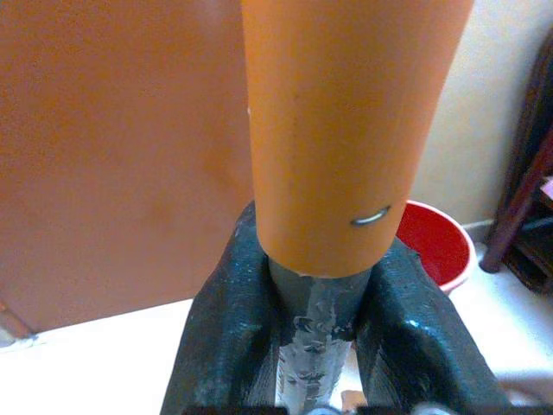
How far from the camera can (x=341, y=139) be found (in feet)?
0.189

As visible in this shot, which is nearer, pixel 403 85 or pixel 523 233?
pixel 403 85

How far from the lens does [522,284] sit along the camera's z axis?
95.4 cm

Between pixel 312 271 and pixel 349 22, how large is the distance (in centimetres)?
3.9

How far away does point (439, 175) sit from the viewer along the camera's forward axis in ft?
2.817

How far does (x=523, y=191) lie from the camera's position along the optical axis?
2.796 ft

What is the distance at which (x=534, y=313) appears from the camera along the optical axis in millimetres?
882

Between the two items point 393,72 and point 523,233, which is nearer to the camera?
point 393,72

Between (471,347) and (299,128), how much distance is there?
47 millimetres

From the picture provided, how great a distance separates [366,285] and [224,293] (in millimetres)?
28

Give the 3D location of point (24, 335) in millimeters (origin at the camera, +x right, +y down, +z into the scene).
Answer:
(-624, 310, 859)

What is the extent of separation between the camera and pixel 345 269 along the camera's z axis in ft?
0.199

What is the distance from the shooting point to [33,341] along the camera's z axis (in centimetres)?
87.5

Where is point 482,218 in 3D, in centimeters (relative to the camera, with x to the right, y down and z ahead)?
(58.6, 2.8, 102.3)

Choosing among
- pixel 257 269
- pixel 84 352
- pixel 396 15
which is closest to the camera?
pixel 396 15

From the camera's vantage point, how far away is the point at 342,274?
61 millimetres

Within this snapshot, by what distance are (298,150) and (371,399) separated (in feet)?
0.168

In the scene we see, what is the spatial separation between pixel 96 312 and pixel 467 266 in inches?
34.23

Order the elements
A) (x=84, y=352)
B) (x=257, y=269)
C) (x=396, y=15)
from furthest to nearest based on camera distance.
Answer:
(x=84, y=352) → (x=257, y=269) → (x=396, y=15)

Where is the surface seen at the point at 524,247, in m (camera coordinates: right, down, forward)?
(0.636, 0.102, 0.920)

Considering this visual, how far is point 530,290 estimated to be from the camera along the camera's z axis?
937 millimetres

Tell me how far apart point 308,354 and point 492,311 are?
0.994 m

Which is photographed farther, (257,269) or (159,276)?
(159,276)
